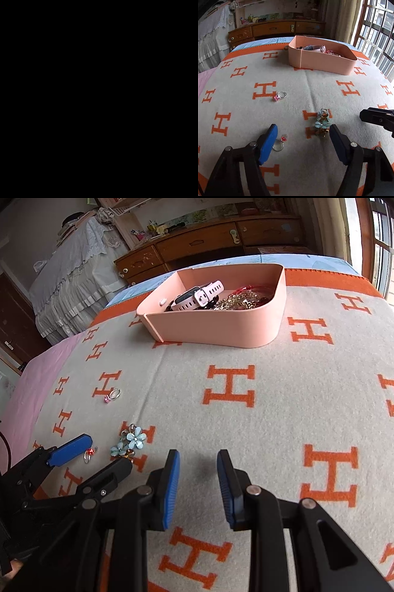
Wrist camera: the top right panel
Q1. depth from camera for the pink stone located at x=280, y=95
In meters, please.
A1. Close to 0.159m.

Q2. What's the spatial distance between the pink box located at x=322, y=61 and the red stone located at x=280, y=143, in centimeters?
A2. About 17.8cm apart.

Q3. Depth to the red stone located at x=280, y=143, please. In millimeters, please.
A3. That's 110mm.

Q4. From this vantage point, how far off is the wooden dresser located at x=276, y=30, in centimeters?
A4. 81.3cm or so.

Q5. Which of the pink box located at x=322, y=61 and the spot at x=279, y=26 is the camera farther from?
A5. The spot at x=279, y=26.

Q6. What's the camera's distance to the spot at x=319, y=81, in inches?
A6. Maybe 7.2in.

